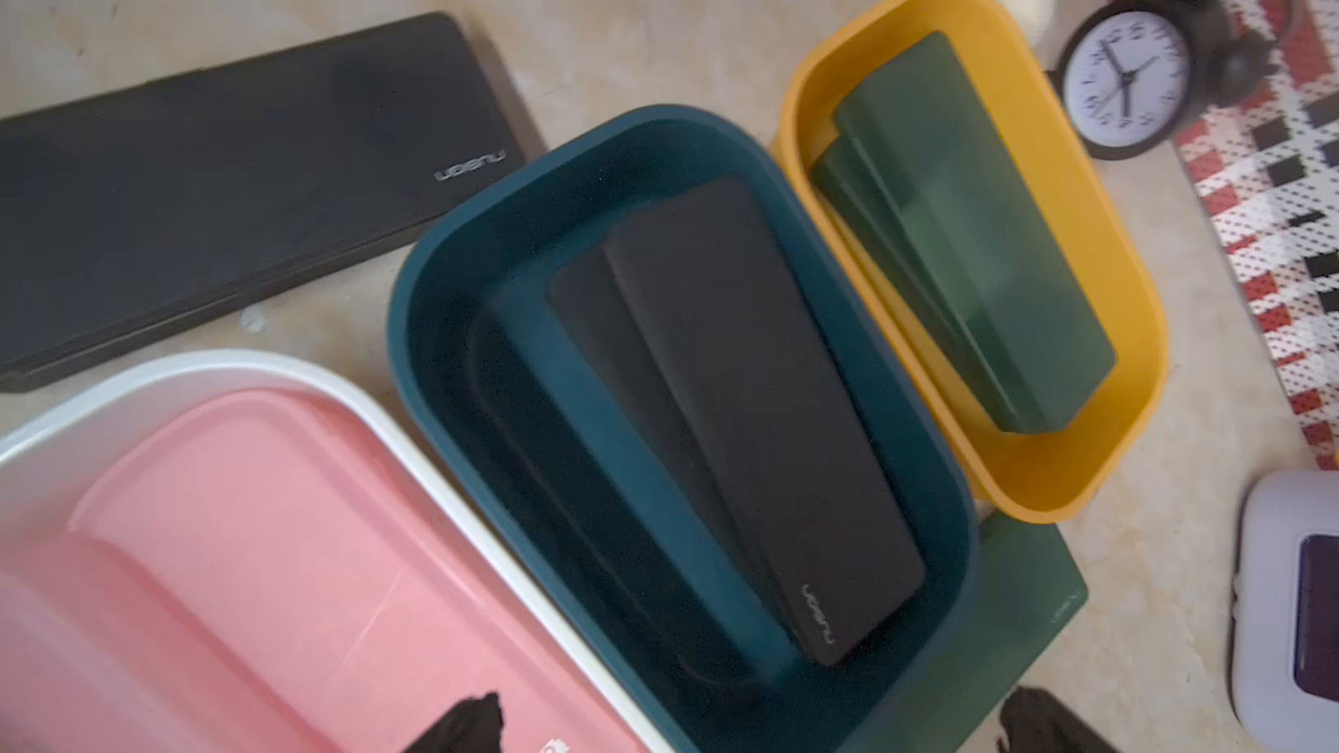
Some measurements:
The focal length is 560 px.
Roughly how long would you say the green case located at <916, 122> is? Measure in inches. Number only.

7.9

From this vantage point, how far off is the yellow tub? Measure in inches. Number only.

12.5

Would you mind estimating how wide the green case located at <916, 122> is? Measure in inches. Number only.

2.9

